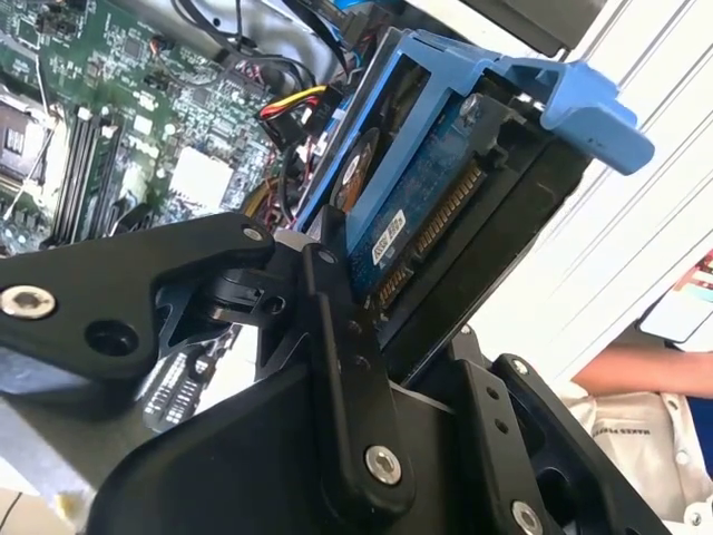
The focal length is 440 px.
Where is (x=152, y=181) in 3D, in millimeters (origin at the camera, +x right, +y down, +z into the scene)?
(-180, -76, 387)

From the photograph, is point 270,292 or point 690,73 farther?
point 690,73

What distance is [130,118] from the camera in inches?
14.25

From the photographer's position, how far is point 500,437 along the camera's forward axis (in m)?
0.082

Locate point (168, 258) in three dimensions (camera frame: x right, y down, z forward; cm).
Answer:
(-3.6, -0.2, 8.4)

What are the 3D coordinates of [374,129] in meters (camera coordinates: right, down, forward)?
(0.007, -0.052, 0.166)

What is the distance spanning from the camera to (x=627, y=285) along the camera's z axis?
0.444 metres

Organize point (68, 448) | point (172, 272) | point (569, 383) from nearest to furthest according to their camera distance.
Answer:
point (68, 448)
point (172, 272)
point (569, 383)

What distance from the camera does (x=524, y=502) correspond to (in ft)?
0.232

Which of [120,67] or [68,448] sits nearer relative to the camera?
[68,448]

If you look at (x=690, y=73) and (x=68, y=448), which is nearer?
(x=68, y=448)

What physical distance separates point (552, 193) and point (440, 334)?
0.040m

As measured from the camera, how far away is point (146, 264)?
8.0 centimetres

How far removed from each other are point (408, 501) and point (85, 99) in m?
0.410

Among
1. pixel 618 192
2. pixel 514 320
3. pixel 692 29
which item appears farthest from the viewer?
pixel 514 320

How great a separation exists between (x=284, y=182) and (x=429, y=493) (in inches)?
10.67

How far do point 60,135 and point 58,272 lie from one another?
0.379m

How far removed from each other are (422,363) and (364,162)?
0.265ft

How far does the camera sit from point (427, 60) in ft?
0.465

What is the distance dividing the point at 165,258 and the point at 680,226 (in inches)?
18.64

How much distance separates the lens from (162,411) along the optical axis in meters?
0.414

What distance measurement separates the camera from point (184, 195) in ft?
1.277

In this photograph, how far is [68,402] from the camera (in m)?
0.061
